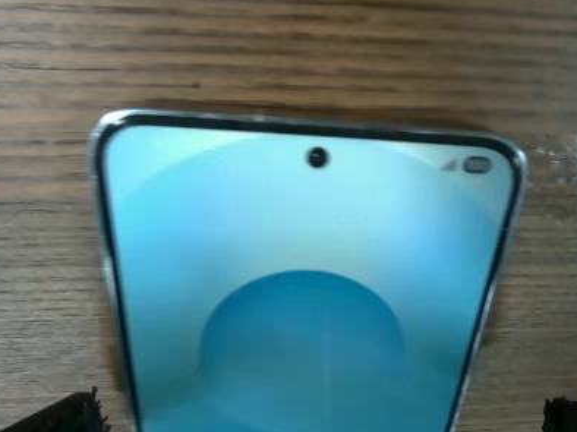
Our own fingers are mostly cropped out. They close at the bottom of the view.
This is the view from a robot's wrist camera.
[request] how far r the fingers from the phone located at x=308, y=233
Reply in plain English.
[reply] From the fingertips, the distance to the phone located at x=308, y=233 comes to 4.0 cm.
